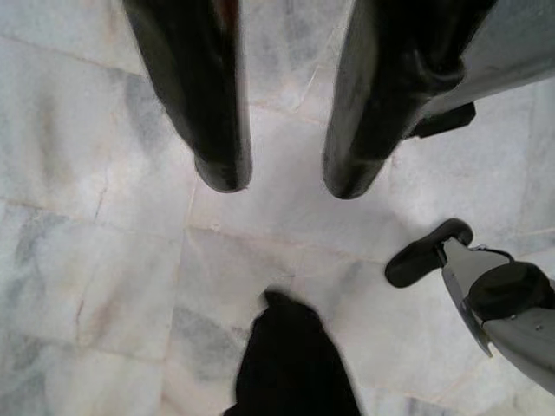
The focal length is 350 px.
Prompt: Along the viewing direction, how far away is pixel (301, 38)?
Response: 26.4 inches

Prompt: i need the depth for pixel (91, 35)
Response: 25.7 inches

Prompt: From this vantage point, how far off is pixel (267, 14)?
Response: 26.4 inches

Prompt: Please tell me the depth of pixel (414, 169) as seen from the camera.
Response: 26.3 inches

Prompt: Distance of pixel (297, 274) from the lens?
Response: 26.3 inches

